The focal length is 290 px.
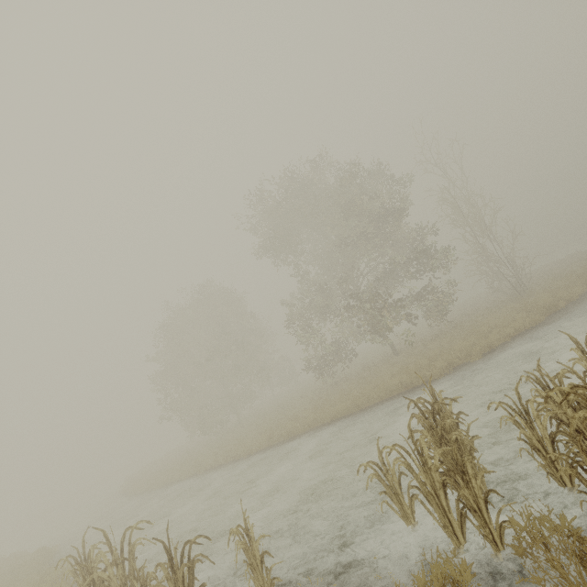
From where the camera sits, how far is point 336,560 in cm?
507

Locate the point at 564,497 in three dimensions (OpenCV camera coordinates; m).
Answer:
(3.82, 2.87, 4.13)

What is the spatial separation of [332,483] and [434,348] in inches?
464

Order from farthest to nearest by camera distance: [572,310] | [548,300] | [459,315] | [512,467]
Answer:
[459,315], [548,300], [572,310], [512,467]

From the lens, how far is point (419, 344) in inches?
864

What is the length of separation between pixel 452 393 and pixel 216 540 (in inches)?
341

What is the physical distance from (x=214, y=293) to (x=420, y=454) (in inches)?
1130

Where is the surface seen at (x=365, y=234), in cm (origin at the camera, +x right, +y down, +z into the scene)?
(455, -374, 1853)

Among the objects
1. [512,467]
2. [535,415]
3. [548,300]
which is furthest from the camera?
[548,300]

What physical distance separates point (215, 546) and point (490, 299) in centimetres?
3049

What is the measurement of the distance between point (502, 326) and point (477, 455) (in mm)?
10606

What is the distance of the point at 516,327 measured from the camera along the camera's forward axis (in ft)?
44.0

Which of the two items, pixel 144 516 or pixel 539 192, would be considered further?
pixel 539 192

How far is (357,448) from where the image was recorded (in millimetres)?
9711

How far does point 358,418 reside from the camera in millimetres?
12797

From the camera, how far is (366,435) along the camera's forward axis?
10.5 m

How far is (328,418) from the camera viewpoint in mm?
14469

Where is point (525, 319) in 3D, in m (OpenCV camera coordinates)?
(10.98, 1.24, 13.91)

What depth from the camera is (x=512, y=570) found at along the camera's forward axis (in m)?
3.44

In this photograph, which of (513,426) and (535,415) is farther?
(513,426)

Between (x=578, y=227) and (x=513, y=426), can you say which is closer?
(x=513, y=426)

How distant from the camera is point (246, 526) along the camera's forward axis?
4.80 meters
